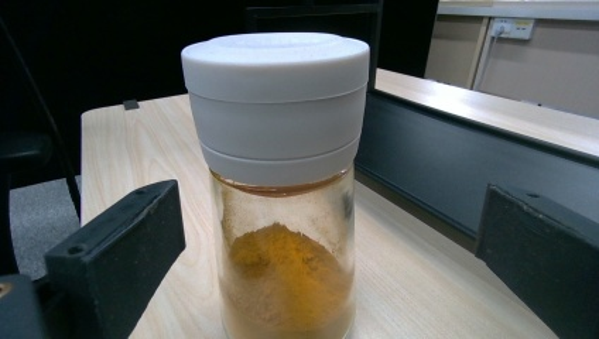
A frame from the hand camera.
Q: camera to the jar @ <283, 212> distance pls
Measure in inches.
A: about 4.2 in
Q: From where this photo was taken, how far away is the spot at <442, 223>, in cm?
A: about 24.1 cm
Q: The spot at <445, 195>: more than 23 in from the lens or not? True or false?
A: false
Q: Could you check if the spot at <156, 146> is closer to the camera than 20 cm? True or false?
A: false
